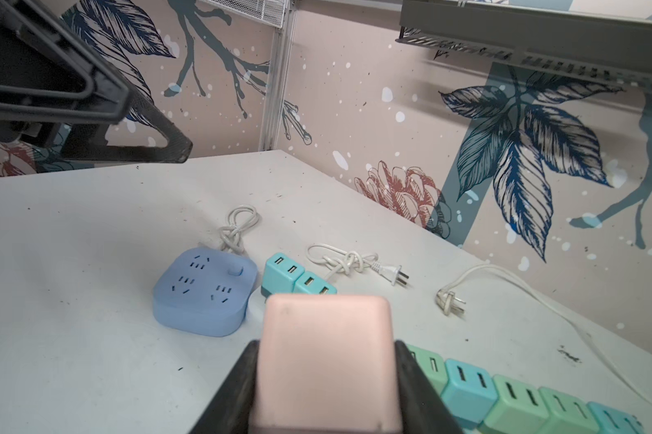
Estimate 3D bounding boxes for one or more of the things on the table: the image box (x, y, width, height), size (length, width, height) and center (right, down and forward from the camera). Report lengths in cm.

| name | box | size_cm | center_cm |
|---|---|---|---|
| blue power strip | [153, 247, 105, 90] | [9.4, 8.8, 3.0] | [-13.6, 7.9, 32.9] |

